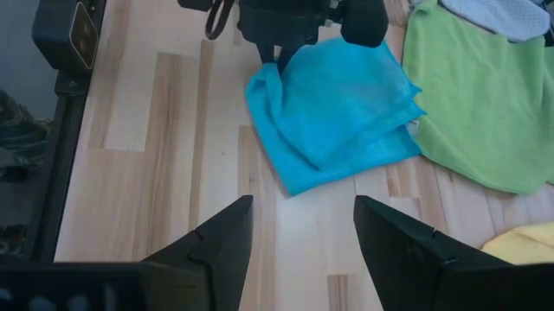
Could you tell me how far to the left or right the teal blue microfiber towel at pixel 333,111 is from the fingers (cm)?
5.1 cm right.
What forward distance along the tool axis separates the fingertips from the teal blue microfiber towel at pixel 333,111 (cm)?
22.2 cm.
